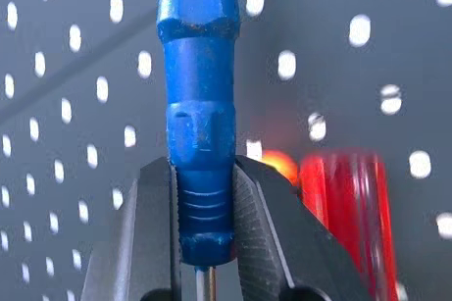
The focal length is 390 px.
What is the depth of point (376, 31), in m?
0.125
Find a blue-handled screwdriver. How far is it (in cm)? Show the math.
Pixel: (198, 63)
Edge pixels: (168, 135), (234, 135)
Apparent size = 234 - 168 = 66 px
Actual size: about 1.6 cm
Distance from the camera = focal length * actual size / apparent size = 390 * 1.6 / 66 = 9.5 cm
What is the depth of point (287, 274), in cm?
6.0
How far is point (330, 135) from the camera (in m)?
0.139
